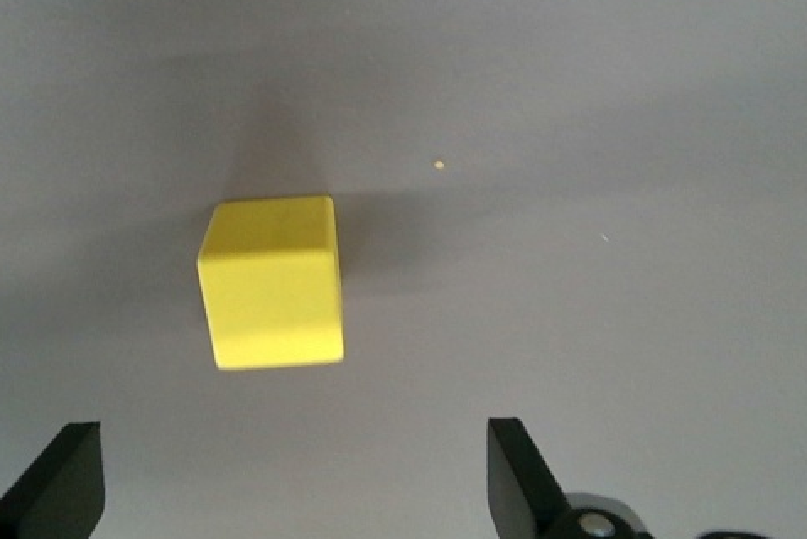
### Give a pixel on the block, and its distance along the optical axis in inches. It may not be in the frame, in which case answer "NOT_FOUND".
[276, 281], 9.6 inches

